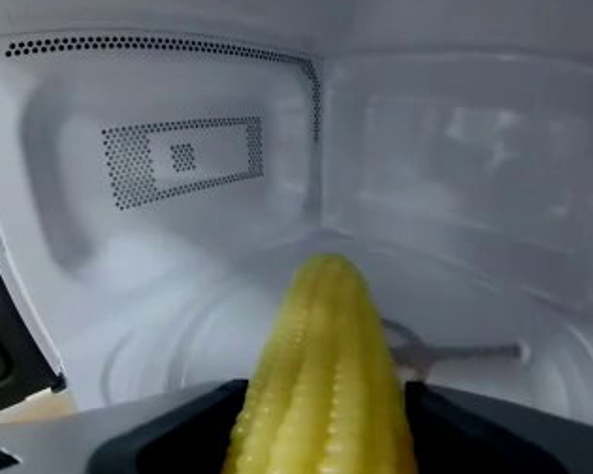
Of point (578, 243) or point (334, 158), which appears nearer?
point (578, 243)

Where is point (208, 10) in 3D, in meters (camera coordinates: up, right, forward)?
(0.135, -0.055, 0.142)

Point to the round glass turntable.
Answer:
(512, 328)

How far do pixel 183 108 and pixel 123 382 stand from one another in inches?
6.92

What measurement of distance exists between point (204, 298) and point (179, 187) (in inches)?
3.30

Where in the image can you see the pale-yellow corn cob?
(315,441)

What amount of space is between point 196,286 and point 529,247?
0.25 meters

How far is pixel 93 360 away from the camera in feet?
0.48

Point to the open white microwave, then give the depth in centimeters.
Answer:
(512, 158), 16.4 centimeters

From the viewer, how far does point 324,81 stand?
0.25 m

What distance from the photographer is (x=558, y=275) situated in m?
0.16

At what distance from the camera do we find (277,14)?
16.4 cm

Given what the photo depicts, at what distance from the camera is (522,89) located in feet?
0.47

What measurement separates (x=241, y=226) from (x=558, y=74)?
267 mm

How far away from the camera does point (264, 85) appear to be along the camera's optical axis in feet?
0.73

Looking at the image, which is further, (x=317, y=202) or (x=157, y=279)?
(x=317, y=202)

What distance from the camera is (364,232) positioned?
0.895 ft

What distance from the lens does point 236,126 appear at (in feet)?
0.74

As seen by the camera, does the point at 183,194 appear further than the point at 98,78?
Yes

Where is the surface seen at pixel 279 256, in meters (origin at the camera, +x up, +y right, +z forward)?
(-0.018, -0.015, 0.252)
